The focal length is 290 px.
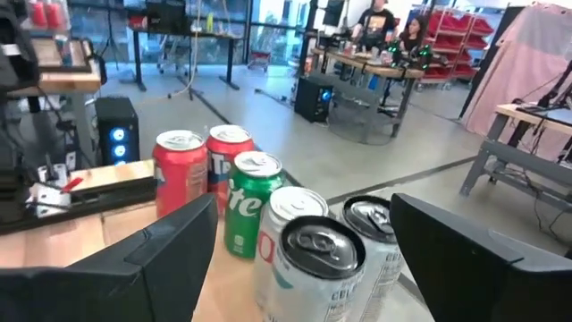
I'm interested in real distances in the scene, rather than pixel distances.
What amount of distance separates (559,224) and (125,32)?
5.210 m

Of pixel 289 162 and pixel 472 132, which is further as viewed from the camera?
pixel 472 132

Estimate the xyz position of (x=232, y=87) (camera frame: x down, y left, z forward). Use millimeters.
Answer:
(-1124, 808, 4593)

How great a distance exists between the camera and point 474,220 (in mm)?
2235

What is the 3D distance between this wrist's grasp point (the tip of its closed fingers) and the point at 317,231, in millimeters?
84

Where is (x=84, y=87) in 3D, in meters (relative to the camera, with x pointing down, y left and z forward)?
(-0.327, 0.919, 1.324)

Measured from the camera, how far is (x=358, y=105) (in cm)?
373.1

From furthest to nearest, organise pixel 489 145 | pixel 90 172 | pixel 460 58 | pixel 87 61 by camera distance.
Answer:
pixel 460 58, pixel 489 145, pixel 87 61, pixel 90 172

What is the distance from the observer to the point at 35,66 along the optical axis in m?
0.265

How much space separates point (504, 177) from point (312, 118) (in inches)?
82.33

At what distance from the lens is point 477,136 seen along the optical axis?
4.118 metres

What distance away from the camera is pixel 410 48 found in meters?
3.537

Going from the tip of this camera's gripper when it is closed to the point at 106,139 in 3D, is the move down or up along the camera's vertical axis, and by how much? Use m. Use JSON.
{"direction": "up", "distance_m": 0.142}

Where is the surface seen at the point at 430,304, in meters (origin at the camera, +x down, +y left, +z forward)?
(0.043, -0.043, 0.084)

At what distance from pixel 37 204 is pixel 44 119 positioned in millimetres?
2243

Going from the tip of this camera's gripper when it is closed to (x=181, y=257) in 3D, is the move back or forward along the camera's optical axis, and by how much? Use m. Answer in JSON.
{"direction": "back", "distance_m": 0.034}

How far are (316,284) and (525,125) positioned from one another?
308.7cm

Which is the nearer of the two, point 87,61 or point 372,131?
point 87,61

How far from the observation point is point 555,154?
2.501m

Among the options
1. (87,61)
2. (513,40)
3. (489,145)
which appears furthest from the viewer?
(513,40)

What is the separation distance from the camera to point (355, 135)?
3.486 metres

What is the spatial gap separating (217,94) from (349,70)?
187.9 centimetres

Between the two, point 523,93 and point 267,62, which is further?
point 267,62

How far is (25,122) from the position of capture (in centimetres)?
213.8

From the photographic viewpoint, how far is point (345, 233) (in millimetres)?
189

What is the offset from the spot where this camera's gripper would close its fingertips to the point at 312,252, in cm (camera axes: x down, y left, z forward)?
(3.7, -0.6, 6.1)

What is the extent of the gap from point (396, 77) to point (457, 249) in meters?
3.335
